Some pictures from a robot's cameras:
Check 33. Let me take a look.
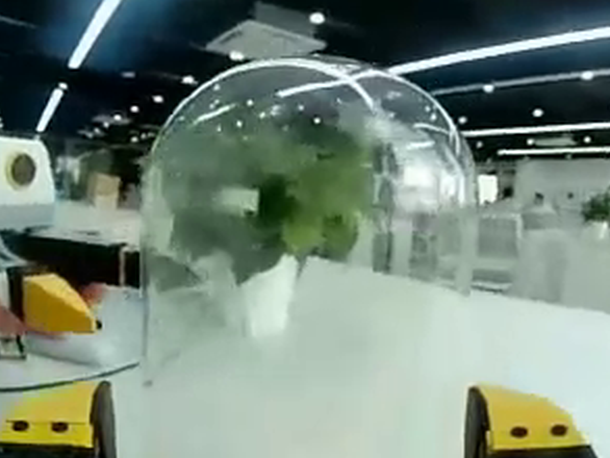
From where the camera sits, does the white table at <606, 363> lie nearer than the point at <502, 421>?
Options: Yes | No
No
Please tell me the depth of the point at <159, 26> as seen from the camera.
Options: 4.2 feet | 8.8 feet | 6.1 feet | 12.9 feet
12.9 feet
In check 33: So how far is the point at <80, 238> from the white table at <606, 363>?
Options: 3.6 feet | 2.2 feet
2.2 feet
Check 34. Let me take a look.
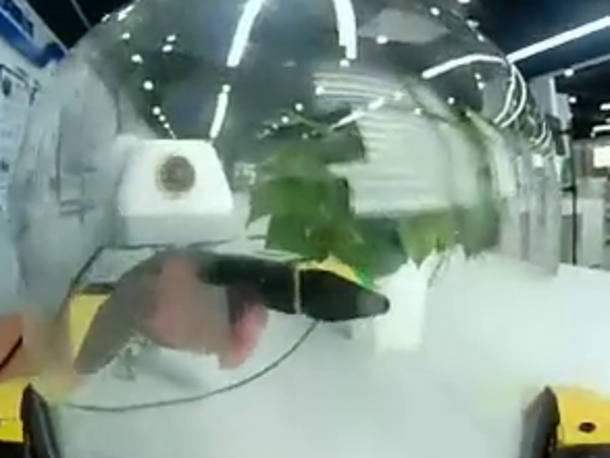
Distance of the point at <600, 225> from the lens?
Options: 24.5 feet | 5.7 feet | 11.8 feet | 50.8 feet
11.8 feet
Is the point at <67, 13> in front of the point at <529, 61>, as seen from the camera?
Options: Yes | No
Yes
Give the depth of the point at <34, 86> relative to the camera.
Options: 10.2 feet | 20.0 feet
10.2 feet
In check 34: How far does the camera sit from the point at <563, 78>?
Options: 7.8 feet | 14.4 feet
14.4 feet
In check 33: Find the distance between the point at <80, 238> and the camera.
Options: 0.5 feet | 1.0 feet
1.0 feet
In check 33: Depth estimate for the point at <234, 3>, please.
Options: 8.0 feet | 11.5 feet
11.5 feet
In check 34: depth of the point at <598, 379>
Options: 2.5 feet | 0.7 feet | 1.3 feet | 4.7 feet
1.3 feet
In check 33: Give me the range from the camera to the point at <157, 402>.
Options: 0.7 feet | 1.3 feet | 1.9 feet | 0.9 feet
1.3 feet
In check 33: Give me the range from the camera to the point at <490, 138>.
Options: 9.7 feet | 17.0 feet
17.0 feet
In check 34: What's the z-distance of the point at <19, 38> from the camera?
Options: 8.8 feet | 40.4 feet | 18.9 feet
8.8 feet
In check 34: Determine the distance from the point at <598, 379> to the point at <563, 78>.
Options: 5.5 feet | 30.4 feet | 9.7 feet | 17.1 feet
17.1 feet
